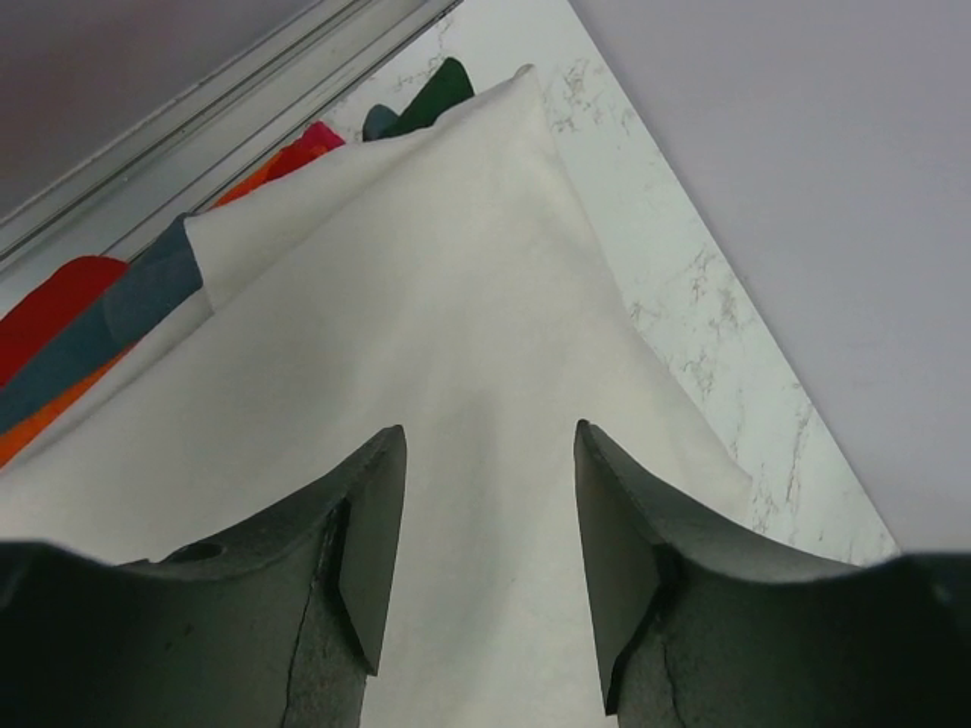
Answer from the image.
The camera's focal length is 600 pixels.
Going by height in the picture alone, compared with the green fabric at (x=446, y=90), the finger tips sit lower.
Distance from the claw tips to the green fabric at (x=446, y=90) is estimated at 0.14m.
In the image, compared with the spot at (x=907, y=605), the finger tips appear higher.
